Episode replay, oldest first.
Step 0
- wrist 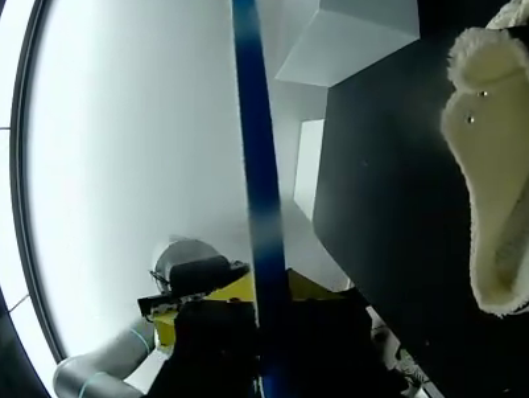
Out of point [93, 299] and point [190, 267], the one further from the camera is point [93, 299].
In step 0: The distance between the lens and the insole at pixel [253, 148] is 3.2 inches.
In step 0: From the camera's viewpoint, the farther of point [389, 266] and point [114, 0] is point [114, 0].
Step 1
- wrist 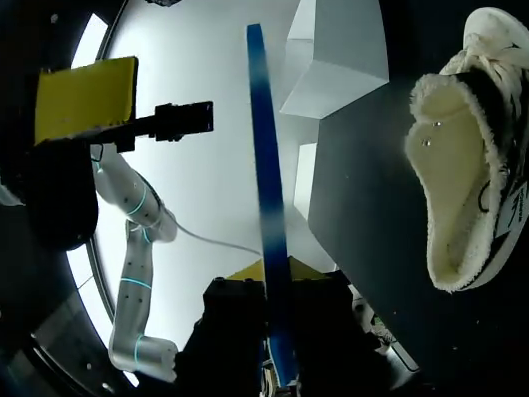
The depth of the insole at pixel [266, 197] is 3.2 inches.
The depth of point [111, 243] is 54.7 inches.
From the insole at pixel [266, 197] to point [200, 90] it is 61.5 inches.
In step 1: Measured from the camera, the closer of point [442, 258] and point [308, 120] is point [442, 258].
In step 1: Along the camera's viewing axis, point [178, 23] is 46.8 inches out.
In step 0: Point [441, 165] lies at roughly 10.0 inches from the camera.
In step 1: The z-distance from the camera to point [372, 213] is 13.1 inches.
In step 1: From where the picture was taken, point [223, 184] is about 59.2 inches away.
